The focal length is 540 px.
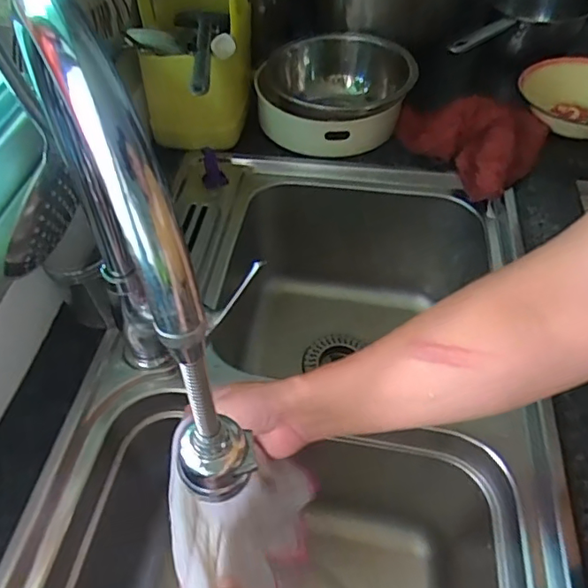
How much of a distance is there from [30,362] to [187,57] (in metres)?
0.41

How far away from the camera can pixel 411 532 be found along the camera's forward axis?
24.74 inches

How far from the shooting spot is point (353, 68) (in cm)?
77.8

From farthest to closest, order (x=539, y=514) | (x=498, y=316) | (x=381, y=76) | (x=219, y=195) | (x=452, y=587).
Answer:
(x=381, y=76), (x=219, y=195), (x=452, y=587), (x=539, y=514), (x=498, y=316)

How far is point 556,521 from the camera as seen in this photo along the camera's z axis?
0.46 meters

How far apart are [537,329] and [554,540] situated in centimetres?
19.8

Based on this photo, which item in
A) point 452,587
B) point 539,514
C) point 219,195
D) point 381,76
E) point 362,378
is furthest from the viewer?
point 381,76

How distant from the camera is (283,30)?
0.83m

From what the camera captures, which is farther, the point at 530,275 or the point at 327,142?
the point at 327,142

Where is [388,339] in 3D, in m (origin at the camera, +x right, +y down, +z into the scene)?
(0.071, 0.035, 0.424)

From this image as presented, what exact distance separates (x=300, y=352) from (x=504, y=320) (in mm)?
474

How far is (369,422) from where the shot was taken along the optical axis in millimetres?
426

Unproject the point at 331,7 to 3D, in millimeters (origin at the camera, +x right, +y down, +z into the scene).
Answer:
(54, -438, 834)

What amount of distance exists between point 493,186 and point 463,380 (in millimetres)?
366

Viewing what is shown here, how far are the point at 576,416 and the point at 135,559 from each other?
1.557 ft

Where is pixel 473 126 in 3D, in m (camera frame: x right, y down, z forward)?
(0.232, -0.220, 0.735)

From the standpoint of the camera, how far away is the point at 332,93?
2.670ft

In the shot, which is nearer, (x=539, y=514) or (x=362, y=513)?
(x=539, y=514)

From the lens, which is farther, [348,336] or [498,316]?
[348,336]

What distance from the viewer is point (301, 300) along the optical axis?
2.730 feet

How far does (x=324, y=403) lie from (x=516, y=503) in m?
0.19

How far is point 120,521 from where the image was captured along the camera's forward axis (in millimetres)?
593

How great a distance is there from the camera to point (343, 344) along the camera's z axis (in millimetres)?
796
